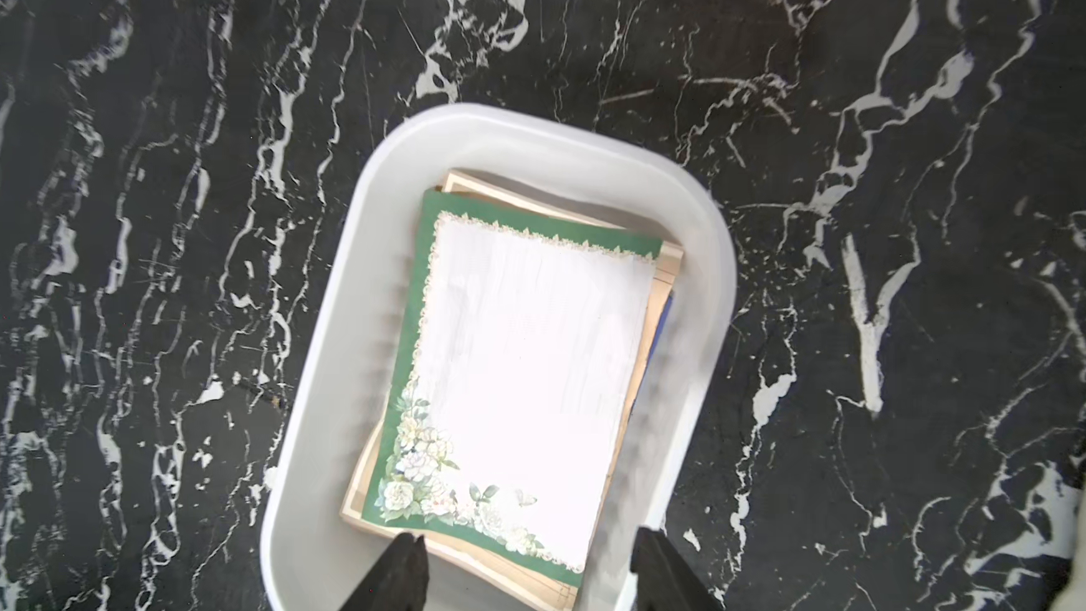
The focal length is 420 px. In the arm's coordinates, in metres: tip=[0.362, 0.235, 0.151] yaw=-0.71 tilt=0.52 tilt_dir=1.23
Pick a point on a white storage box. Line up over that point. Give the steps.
White storage box: pixel (346, 391)
Where the gripper would land: (578, 431)
Offset right in the image ≈ -0.113 m
Offset up in the image ≈ 0.016 m
Image right, in the arm's axes = (cos(yaw), sin(yaw)) = (cos(-0.71), sin(-0.71)) = (0.758, -0.652)
Image up, in the arm's axes = (-sin(yaw), cos(yaw)) = (0.652, 0.758)
Move = offset right · image right + offset up · image up = -0.113 · (0.758, -0.652) + 0.016 · (0.652, 0.758) = (-0.075, 0.086) m
Target = tip + move = (0.362, 0.235) + (-0.075, 0.086) = (0.287, 0.321) m
Distance to move = √((-0.075)² + 0.086²) = 0.114 m
Already lined up (within 0.02 m)? 0.114 ≥ 0.02, so no
